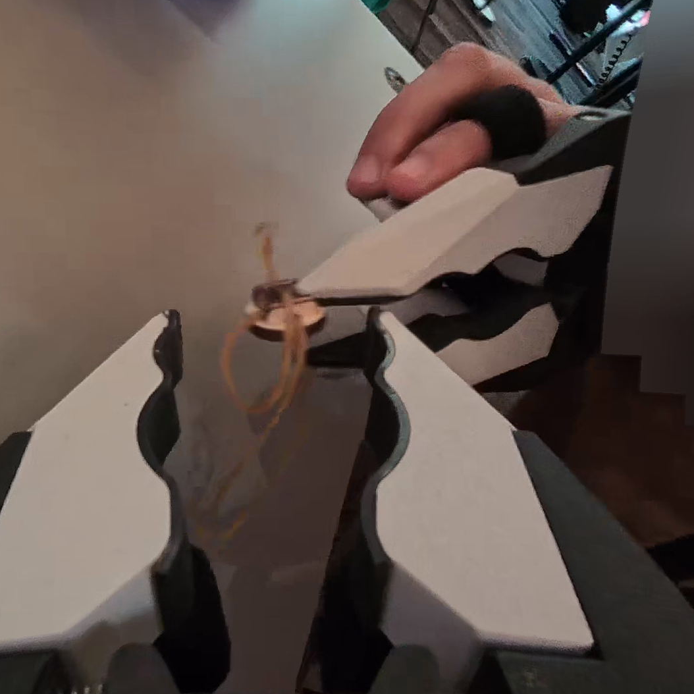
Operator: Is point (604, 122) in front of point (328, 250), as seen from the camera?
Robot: yes
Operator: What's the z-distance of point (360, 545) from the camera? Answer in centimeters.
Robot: about 25.1 centimetres
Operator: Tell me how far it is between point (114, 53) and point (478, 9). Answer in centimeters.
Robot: about 384.2 centimetres
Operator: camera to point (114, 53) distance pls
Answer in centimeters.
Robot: about 28.7 centimetres
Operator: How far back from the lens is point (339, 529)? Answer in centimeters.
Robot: about 25.2 centimetres
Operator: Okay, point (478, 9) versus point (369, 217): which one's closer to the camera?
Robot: point (369, 217)
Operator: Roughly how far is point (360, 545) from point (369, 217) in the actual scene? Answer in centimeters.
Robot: about 23.3 centimetres
